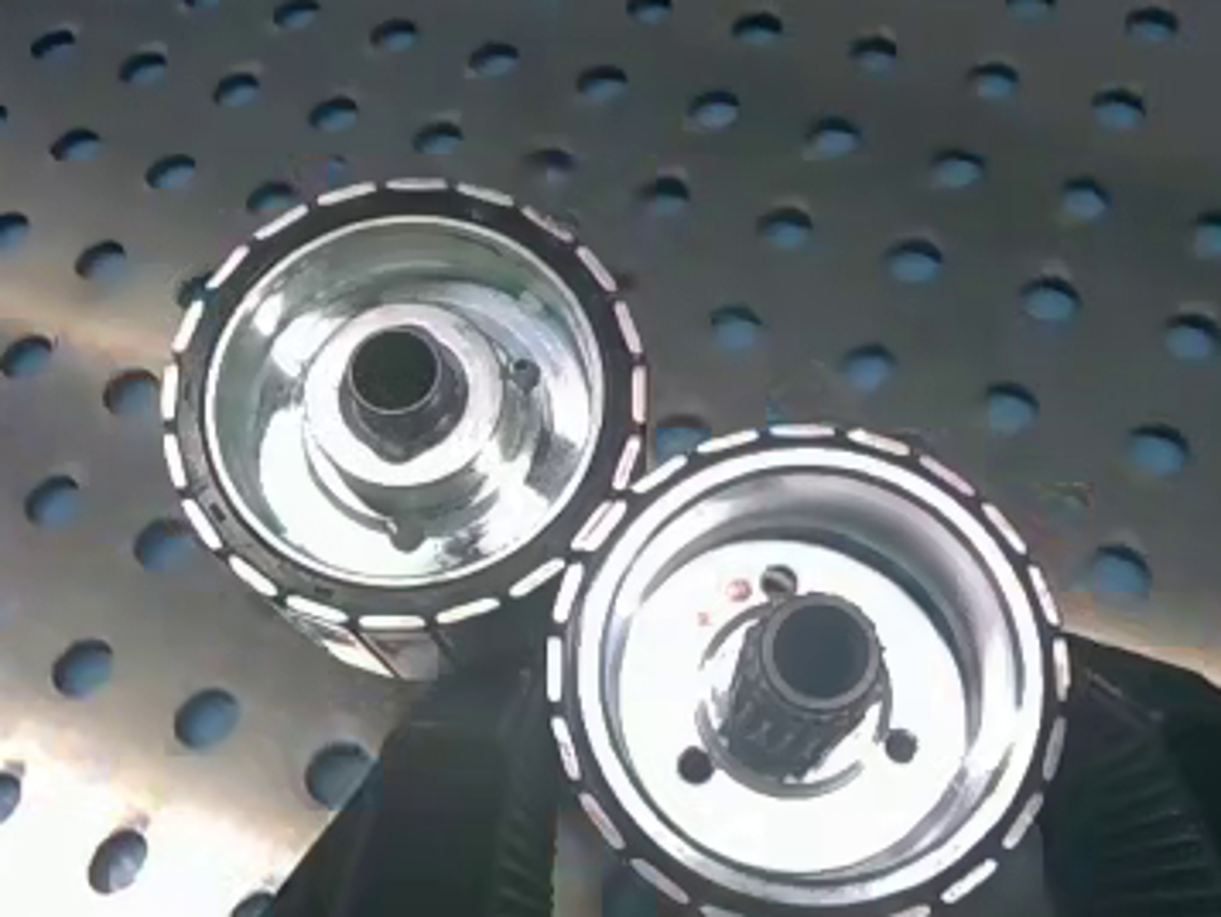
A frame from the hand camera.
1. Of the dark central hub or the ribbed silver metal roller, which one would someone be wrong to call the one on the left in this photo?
the dark central hub
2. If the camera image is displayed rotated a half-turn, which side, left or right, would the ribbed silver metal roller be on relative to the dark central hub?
right
